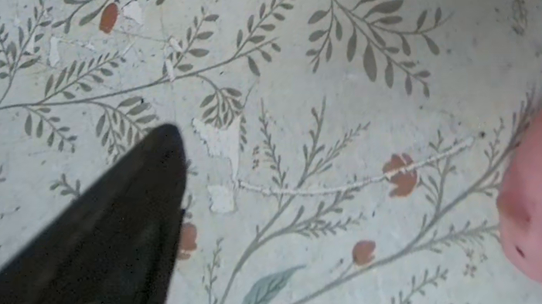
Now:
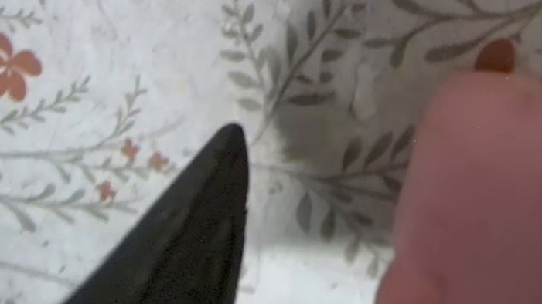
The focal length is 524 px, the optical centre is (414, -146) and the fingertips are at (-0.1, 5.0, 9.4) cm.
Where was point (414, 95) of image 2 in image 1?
[75, 45]
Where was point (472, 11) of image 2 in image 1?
out of view
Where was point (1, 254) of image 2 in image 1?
out of view
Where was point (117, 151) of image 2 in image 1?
out of view
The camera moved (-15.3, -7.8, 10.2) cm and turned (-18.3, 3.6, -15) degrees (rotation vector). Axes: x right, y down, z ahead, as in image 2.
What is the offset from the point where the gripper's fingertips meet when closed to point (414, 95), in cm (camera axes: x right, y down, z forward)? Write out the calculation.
Match in image 1: (75, 45)
Lens distortion: small
With the camera's turn undone = (75, 45) rotated by (18.3, -3.6, 15) degrees = (23, -221)
Parallax in x = 23 - 414 = -391 px
Pixels from centre = 23 - 414 = -391 px
Depth = (focal length * move right - pixels from centre * move ahead) / parallax = (524 * (-15.3) - (-391) * 10.2) / (-391) = (-8017.2 - (-3988.2)) / (-391) = -4029 / (-391) = 10.3 cm
Right of the camera ~ 0.0 cm
Down from the camera ~ 4.5 cm
From the fingertips = (right, down, depth) - fingertips = (0.0, 4.5, 10.3) - (-0.1, 5.0, 9.4) = (0.1, -0.5, 0.9) cm
Between the fingers? maybe
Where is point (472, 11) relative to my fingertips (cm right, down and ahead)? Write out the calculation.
Match in image 1: out of view, so can't triangulate
Depth ~ 10.1 cm
Right of the camera ~ 1.1 cm
Down from the camera ~ 2.8 cm
From the fingertips = (right, down, depth) - fingertips = (1.1, 2.8, 10.1) - (-0.1, 5.0, 9.4) = (1.2, -2.2, 0.7) cm
Between the fingers? no
